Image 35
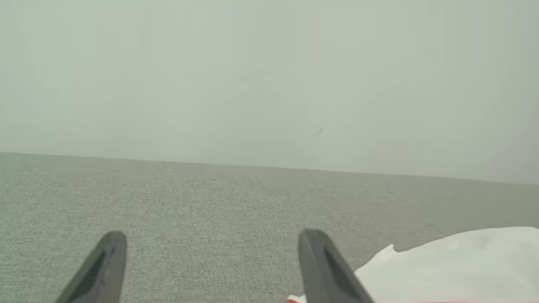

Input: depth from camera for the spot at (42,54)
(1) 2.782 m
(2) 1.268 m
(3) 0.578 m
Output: 3
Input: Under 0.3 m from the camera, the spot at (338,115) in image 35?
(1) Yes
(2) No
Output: 2
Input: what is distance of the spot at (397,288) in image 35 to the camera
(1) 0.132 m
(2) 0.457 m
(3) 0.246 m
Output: 3
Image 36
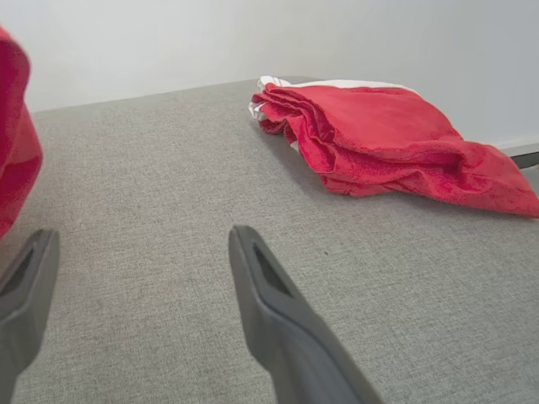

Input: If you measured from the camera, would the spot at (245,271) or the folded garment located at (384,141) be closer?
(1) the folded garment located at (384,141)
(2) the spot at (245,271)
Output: 2
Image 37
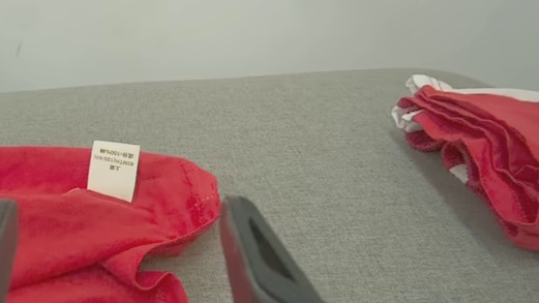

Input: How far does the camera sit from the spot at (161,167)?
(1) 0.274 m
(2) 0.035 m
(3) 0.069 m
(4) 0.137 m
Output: 1
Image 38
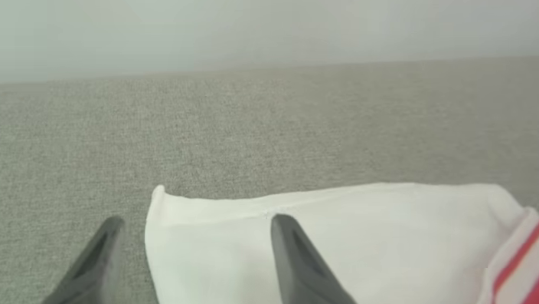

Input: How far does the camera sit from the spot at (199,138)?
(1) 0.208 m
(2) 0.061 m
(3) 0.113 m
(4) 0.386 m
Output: 1
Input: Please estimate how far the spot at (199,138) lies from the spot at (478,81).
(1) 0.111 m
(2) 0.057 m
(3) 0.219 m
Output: 3
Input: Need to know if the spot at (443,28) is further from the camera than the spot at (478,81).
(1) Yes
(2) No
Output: 1
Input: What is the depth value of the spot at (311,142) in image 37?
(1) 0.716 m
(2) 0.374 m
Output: 2
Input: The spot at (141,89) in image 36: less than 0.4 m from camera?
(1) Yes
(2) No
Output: 2
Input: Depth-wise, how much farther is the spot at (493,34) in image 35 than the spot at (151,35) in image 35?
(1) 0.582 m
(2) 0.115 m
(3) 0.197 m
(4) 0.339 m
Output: 2
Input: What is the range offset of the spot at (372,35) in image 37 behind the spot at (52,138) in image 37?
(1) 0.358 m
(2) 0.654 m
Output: 1
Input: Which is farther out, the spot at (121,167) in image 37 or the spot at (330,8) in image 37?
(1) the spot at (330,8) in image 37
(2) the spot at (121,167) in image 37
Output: 1
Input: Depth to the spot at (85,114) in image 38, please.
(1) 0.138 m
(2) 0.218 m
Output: 2
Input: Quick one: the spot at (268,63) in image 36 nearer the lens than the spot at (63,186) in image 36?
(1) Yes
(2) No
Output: 2
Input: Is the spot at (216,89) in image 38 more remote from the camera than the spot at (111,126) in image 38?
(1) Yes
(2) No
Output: 1
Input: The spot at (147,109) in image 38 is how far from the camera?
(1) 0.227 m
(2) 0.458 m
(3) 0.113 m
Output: 1
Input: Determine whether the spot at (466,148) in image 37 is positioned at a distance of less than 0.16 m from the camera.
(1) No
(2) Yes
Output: 1
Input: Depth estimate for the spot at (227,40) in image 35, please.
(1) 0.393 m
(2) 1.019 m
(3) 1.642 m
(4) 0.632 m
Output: 4
